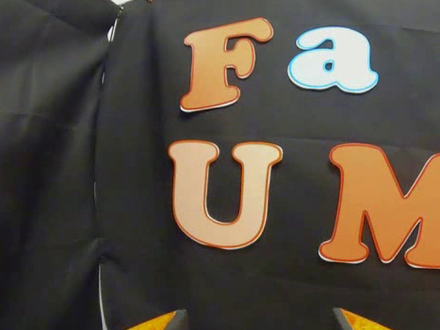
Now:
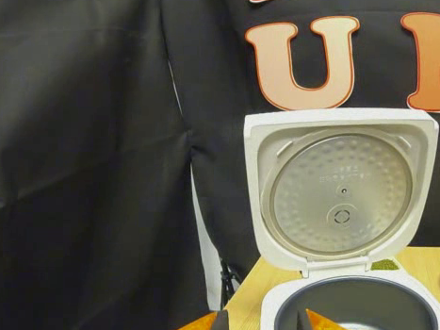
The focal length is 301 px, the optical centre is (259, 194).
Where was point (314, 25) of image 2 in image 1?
[235, 151]
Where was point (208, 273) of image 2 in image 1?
out of view
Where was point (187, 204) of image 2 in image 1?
[92, 309]
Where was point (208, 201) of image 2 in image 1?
[113, 309]
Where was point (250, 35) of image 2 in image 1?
[172, 150]
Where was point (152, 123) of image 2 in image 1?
[61, 223]
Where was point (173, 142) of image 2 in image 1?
[82, 245]
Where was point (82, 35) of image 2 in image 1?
[8, 121]
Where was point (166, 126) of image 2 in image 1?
[76, 228]
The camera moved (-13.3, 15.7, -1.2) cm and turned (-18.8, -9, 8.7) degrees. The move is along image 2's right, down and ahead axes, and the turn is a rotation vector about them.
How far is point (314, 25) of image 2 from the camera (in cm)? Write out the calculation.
Match in image 1: (235, 151)
Lens distortion: too large to triangulate
Depth ≈ 69.9 cm
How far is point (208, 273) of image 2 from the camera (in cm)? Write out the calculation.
Match in image 1: out of view, so can't triangulate
Depth ≈ 120.4 cm
